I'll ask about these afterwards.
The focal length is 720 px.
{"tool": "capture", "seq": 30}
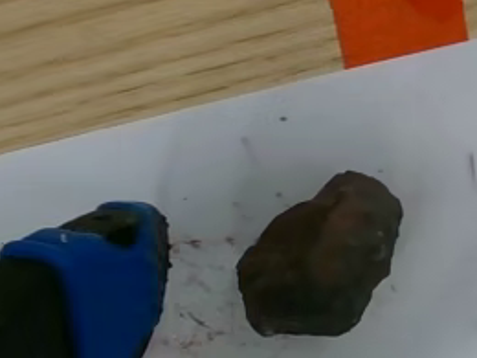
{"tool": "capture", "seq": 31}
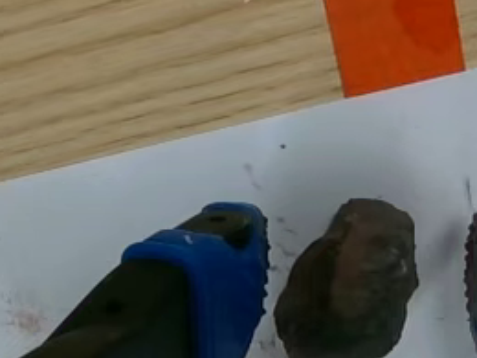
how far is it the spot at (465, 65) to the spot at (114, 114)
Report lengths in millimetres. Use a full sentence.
In the real scene, the spot at (465, 65) and the spot at (114, 114) are separated by 57 millimeters, point to point.

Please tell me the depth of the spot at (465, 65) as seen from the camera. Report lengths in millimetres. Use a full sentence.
The distance from the camera to the spot at (465, 65) is 114 millimeters.

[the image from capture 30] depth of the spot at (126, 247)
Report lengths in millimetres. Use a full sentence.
The camera is separated from the spot at (126, 247) by 111 millimeters.

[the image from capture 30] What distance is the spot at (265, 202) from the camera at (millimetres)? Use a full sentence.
The spot at (265, 202) is at a depth of 120 millimeters.

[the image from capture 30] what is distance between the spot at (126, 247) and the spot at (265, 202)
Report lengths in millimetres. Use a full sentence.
Going straight from the spot at (126, 247) to the spot at (265, 202) covers 24 millimeters.

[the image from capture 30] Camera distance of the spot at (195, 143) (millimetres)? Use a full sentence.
The distance between the camera and the spot at (195, 143) comes out to 118 millimeters.

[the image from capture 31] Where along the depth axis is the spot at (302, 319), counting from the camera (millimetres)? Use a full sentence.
The distance between the camera and the spot at (302, 319) comes out to 116 millimeters.

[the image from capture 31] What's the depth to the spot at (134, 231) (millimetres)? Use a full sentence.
The estimated depth of the spot at (134, 231) from the camera is 124 millimeters.

